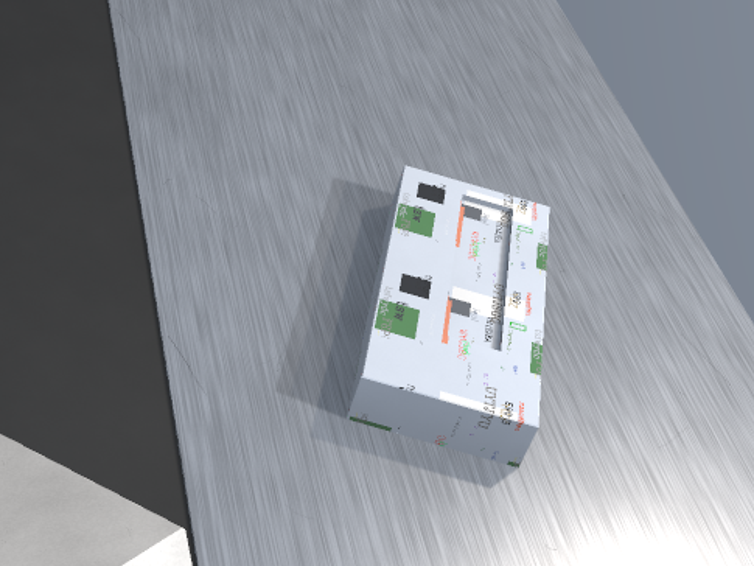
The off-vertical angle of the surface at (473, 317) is 90°.
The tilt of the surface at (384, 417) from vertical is 0°.
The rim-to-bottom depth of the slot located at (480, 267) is 0.3cm.
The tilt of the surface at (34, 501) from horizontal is 29°.
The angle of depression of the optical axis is 41°.
